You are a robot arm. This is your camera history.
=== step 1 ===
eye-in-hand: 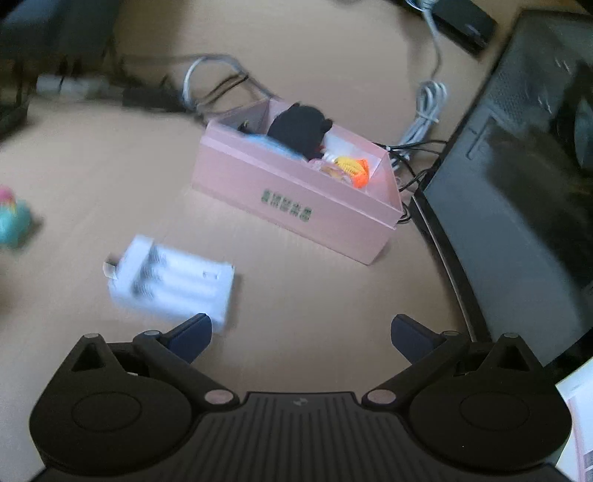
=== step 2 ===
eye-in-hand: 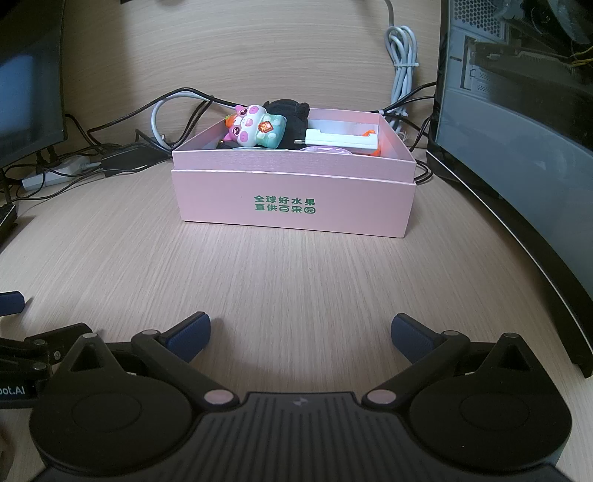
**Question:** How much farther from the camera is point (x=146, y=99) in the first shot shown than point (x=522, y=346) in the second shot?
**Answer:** 272 mm

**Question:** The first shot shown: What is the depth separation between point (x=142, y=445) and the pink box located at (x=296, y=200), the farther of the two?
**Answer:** 209 mm

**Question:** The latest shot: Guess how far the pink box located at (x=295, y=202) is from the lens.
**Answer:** 212 mm

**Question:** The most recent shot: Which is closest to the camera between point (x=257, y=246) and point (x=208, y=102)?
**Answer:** point (x=257, y=246)

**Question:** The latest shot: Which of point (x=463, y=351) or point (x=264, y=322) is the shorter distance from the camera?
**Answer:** point (x=463, y=351)

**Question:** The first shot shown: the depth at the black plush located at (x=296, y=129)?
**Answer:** 333 mm

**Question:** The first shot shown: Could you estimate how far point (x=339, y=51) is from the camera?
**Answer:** 350 mm

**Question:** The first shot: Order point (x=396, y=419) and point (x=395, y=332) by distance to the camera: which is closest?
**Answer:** point (x=396, y=419)

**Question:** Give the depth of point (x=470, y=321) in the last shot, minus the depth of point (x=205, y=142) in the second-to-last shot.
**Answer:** -74 mm

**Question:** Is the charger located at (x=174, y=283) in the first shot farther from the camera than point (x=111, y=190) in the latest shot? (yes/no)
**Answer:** no

